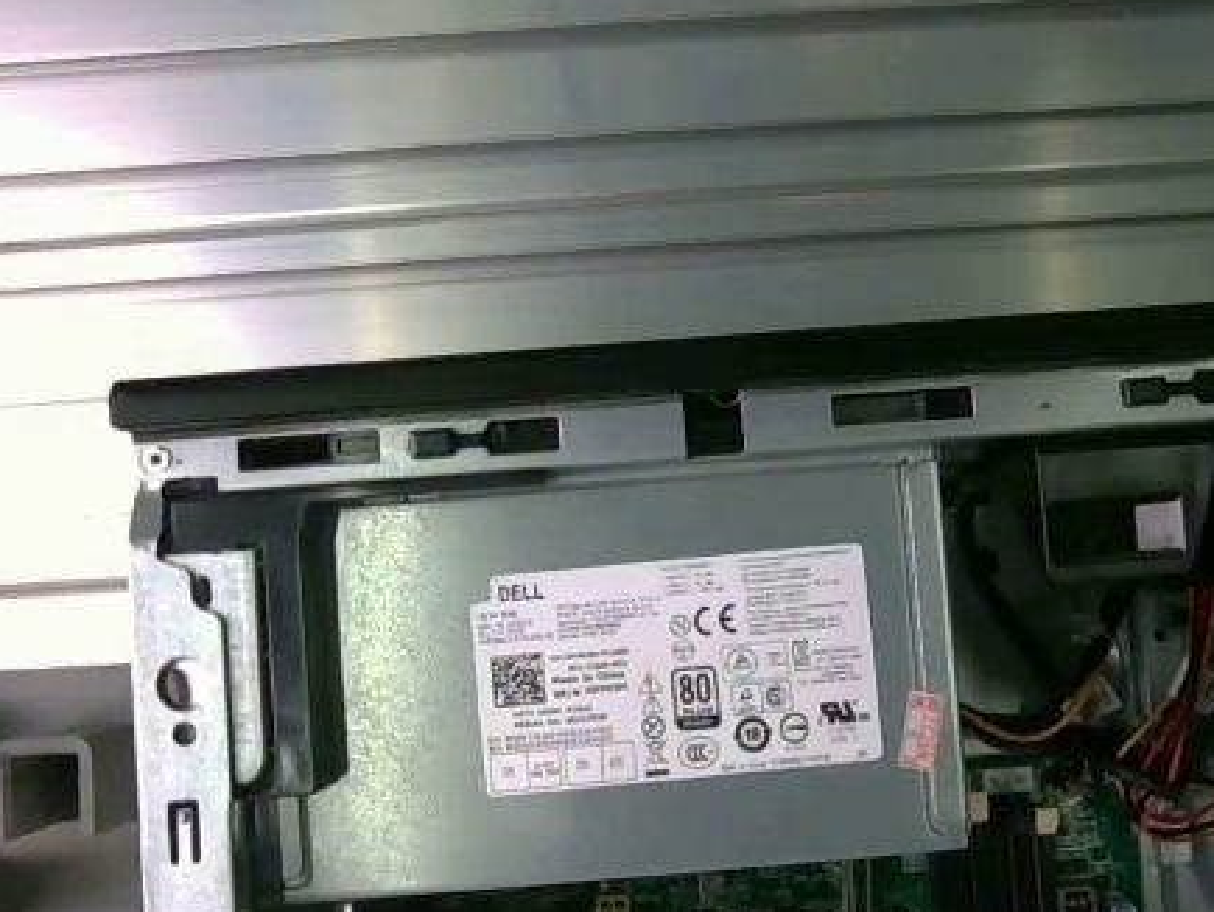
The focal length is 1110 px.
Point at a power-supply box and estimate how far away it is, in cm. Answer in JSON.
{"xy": [613, 695], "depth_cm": 21.4}
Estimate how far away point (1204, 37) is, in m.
0.381
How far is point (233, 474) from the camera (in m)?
0.206
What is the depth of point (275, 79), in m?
0.380
